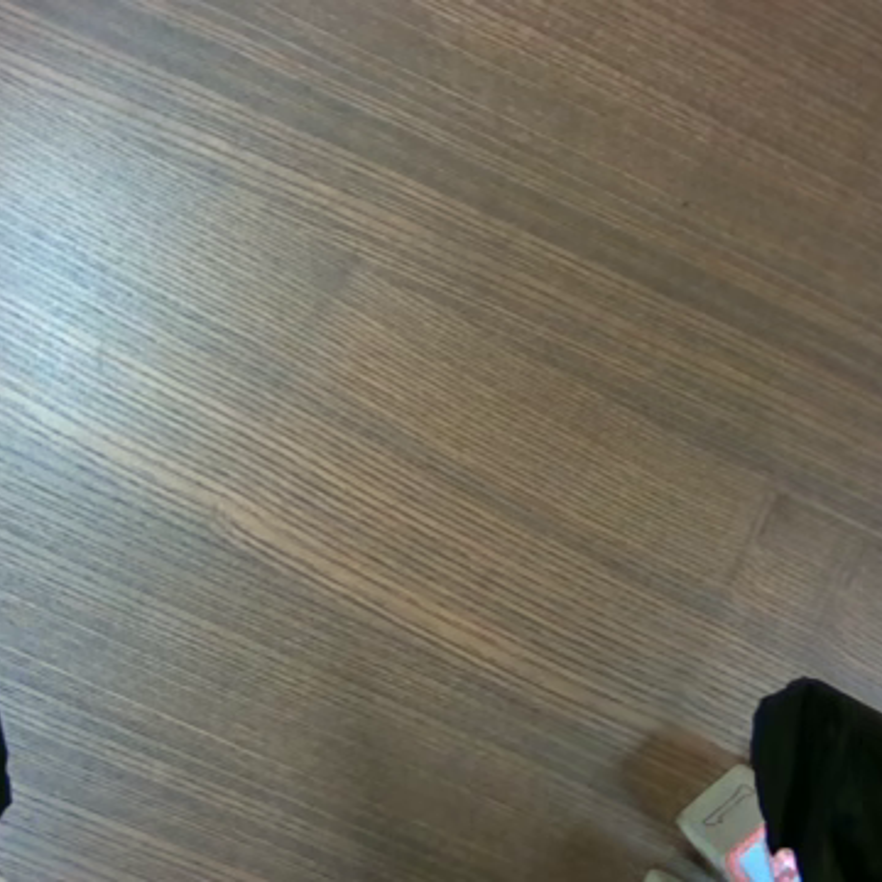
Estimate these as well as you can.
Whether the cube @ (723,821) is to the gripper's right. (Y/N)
Y

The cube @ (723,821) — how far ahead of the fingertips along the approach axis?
about 3.8in

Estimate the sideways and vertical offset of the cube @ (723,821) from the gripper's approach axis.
right: 4.0in, down: 5.5in

